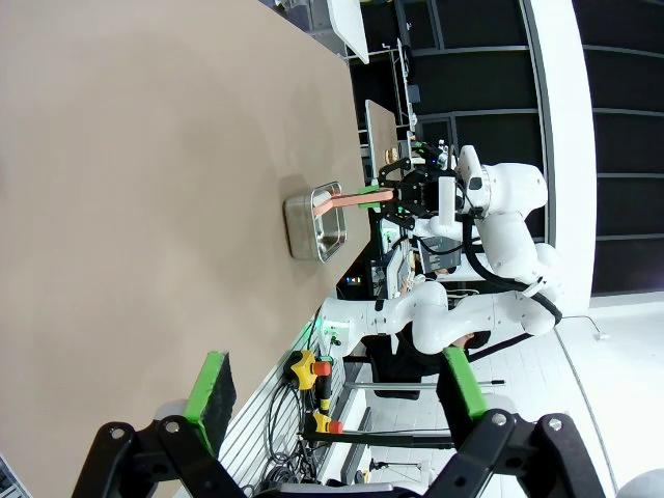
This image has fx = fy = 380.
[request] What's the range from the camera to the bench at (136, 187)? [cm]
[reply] 31.4 centimetres.
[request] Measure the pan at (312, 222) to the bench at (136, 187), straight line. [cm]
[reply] 32.3 centimetres.
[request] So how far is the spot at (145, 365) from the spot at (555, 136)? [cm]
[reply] 450.5 centimetres.
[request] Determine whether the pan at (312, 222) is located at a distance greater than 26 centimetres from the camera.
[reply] Yes.
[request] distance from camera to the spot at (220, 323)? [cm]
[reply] 43.3 centimetres.
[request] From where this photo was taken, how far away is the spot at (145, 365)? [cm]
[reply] 31.1 centimetres.
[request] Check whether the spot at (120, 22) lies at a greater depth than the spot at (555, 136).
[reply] No.
